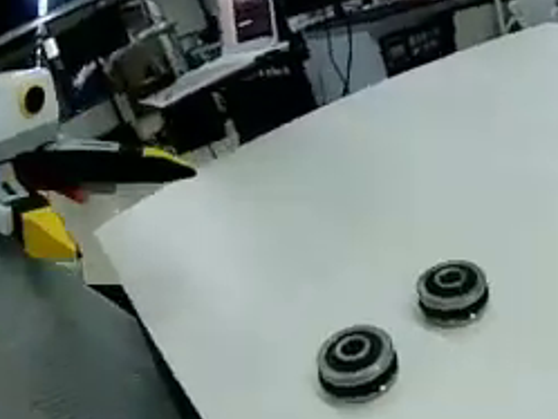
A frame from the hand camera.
the small metal wheel near (355, 357) real width: 4.2 centimeters.
